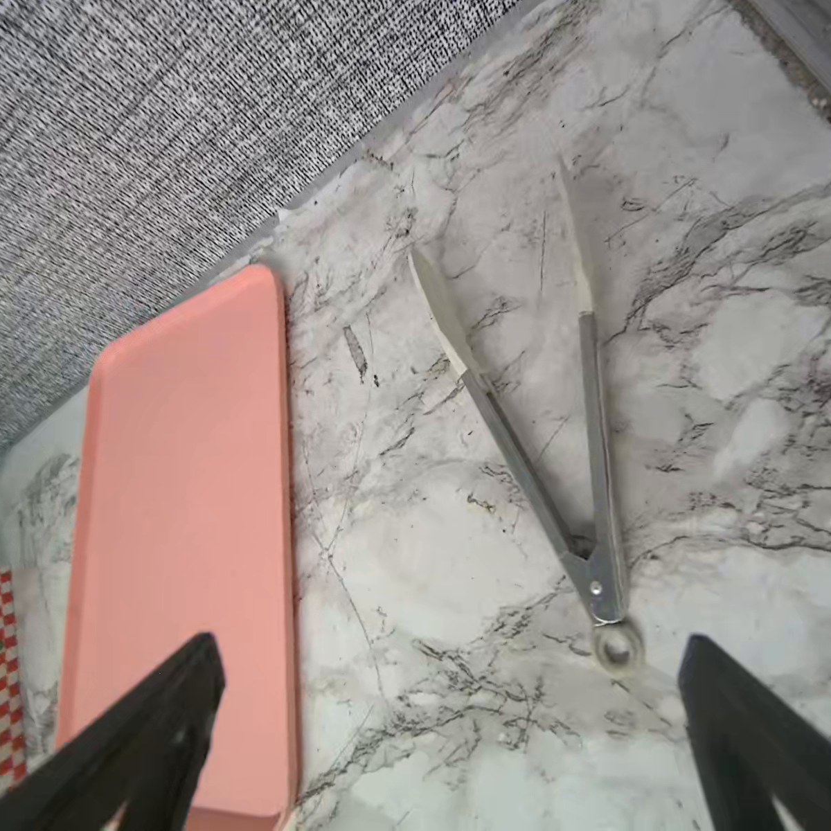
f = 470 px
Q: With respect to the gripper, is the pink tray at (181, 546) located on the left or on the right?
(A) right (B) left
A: (B) left
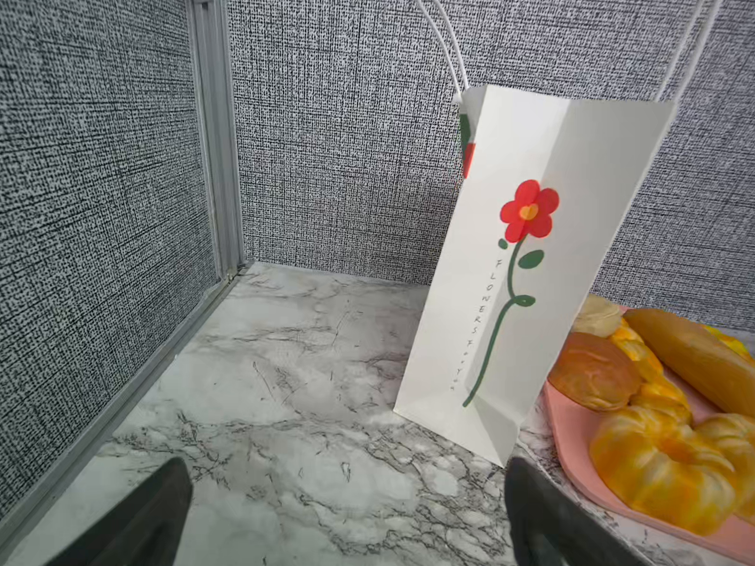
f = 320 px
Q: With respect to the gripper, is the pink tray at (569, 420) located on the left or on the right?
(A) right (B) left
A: (A) right
